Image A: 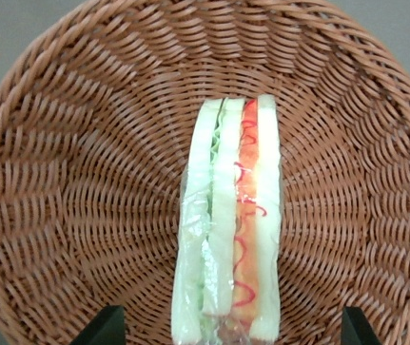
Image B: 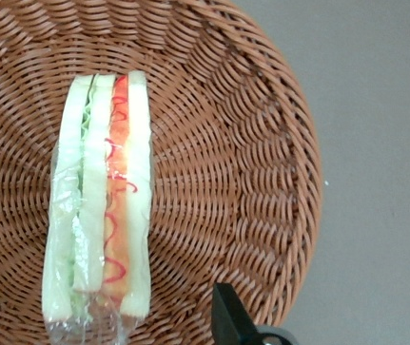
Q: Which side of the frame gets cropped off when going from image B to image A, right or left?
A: right
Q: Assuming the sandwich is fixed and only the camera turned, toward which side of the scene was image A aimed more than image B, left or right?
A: left
